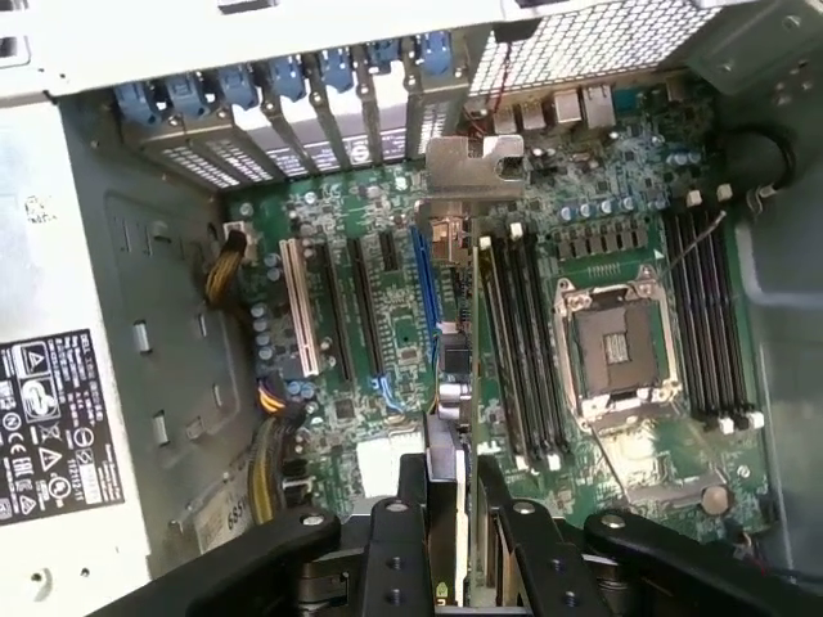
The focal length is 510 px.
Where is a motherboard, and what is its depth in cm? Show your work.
Location: (619, 382)
Edges: (286, 390), (743, 299)
Size in the image = sqrt((743 - 286)**2 + (390 - 299)**2) = 466 px
True size ~ 30.5 cm
Distance = focal length * true size / size in the image = 510 * 30.5 / 466 = 33.4 cm
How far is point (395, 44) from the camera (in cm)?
20.2
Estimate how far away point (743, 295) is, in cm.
33.2
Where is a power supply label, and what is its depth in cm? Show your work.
Location: (58, 465)
Edges: (30, 340), (62, 513)
Size in the image = sqrt((62 - 30)**2 + (513 - 340)**2) = 176 px
True size ~ 6.3 cm
Distance = focal length * true size / size in the image = 510 * 6.3 / 176 = 18.3 cm
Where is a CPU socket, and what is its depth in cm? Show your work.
Location: (612, 330)
Edges: (605, 287), (625, 410)
Size in the image = sqrt((625 - 605)**2 + (410 - 287)**2) = 125 px
True size ~ 8.1 cm
Distance = focal length * true size / size in the image = 510 * 8.1 / 125 = 33.0 cm
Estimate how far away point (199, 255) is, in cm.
28.3
